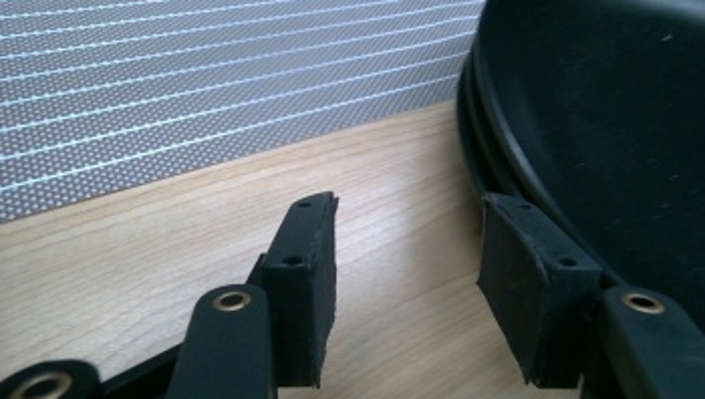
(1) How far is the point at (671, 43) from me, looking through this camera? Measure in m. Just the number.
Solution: 0.201
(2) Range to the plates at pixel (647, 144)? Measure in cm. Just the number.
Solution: 18.0
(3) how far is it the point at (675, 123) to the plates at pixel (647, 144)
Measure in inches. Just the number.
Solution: 0.8
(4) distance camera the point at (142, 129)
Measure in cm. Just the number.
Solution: 15.6
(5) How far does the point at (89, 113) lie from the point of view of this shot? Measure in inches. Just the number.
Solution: 6.2
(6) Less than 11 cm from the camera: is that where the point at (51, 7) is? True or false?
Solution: false
